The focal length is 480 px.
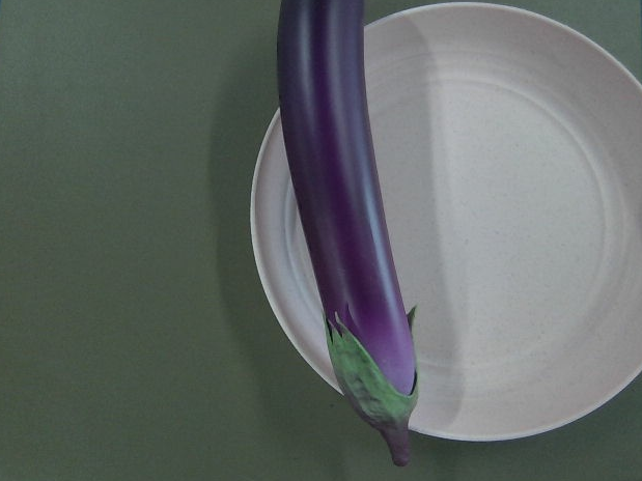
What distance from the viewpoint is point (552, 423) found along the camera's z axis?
23.6 centimetres

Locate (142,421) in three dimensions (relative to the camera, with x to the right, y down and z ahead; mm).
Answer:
(-99, 101, 266)

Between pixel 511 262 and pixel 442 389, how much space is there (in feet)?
0.264

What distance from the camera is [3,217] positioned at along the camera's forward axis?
281 millimetres

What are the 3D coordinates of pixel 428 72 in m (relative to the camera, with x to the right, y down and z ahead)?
(0.062, -0.097, 0.279)

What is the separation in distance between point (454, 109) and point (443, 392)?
15.9 cm

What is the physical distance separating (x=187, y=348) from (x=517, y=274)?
189 mm

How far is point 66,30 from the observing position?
0.294 meters

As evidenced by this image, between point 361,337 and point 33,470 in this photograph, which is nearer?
point 361,337

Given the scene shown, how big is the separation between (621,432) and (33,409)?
32.6 cm

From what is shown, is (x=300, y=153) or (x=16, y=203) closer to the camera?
(x=300, y=153)

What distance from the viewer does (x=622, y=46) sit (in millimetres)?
289

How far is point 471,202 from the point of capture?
27.4 centimetres

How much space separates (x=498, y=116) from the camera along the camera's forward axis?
0.279 m

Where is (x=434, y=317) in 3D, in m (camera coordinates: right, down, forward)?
(0.062, 0.043, 0.265)

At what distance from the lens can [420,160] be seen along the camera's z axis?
27.7cm

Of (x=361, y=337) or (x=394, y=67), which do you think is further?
(x=394, y=67)

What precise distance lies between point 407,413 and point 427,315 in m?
0.069

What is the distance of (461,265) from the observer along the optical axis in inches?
10.60

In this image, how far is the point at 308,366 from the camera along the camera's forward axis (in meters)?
0.268

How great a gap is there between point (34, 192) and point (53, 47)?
0.296ft
